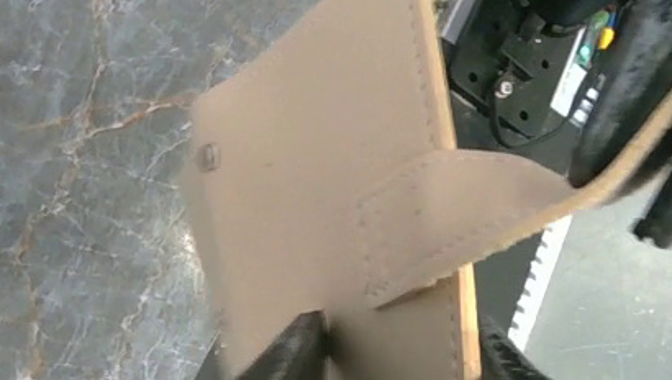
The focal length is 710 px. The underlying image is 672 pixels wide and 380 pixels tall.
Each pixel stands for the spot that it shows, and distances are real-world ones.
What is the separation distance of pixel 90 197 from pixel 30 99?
0.162 feet

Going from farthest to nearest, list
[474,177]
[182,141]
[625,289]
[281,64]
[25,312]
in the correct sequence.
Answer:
[625,289], [182,141], [25,312], [281,64], [474,177]

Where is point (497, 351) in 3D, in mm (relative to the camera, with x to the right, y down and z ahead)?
(27, 26, 113)

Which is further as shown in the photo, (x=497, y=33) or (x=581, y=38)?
(x=581, y=38)

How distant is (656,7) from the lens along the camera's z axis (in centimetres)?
7.2

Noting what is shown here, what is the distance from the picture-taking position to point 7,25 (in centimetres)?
32.9

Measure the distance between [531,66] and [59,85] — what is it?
26.4cm

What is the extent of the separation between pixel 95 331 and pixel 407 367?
22.7cm

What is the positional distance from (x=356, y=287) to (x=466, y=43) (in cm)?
30.6

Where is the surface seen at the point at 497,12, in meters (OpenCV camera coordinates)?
(0.098, -0.107, 0.429)

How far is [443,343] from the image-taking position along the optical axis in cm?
11.8

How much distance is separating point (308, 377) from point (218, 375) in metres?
0.23

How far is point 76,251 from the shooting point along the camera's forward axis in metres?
0.32

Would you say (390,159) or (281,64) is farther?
(281,64)

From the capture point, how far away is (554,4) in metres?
0.42

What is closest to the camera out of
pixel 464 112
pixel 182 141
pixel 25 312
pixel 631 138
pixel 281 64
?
pixel 631 138

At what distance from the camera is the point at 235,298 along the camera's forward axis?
6.93 inches

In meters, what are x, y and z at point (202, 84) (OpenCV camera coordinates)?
(-0.064, -0.051, 0.359)

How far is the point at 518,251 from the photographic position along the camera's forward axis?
41.1 centimetres

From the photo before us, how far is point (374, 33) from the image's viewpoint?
0.14 meters

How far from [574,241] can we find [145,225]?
25.5 cm

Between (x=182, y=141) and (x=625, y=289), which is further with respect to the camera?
(x=625, y=289)

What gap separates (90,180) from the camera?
329 millimetres
